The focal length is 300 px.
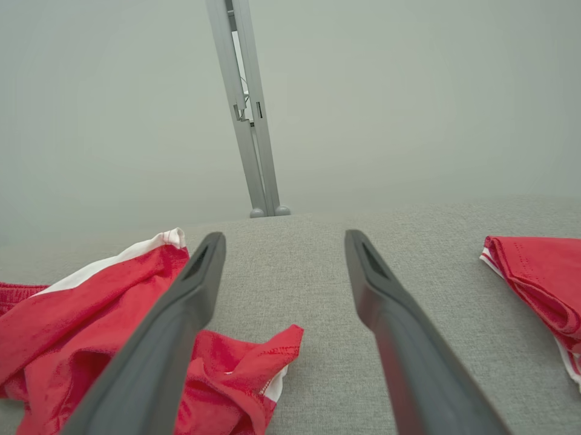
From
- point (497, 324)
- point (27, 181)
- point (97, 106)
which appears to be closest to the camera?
point (497, 324)

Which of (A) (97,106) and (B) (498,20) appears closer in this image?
(B) (498,20)

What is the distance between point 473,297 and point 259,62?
22.91 inches

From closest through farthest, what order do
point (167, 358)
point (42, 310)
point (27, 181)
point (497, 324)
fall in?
point (167, 358) → point (42, 310) → point (497, 324) → point (27, 181)

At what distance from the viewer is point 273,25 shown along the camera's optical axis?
594 mm

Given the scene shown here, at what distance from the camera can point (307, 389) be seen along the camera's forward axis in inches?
8.59

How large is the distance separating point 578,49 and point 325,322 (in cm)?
74.3

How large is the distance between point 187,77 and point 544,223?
26.99 inches

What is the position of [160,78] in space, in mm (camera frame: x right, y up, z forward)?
(-293, 315, 652)

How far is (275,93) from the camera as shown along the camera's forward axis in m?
0.656

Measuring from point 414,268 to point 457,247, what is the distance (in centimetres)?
6.6

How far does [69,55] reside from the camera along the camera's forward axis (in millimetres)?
638

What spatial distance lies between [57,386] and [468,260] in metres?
0.368

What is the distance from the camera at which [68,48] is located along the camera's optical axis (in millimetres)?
632

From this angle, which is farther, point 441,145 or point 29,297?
point 441,145

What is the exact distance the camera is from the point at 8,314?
8.39 inches

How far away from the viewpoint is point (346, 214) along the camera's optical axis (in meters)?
0.452

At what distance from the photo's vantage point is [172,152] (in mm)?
733

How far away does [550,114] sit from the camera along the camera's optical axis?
640 millimetres

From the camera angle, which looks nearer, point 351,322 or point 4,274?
point 351,322

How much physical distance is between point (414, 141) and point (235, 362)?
63.1cm

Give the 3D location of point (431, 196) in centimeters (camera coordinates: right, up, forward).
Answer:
(34.2, 5.2, 74.3)

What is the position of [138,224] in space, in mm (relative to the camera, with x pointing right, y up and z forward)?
(-440, -21, 840)
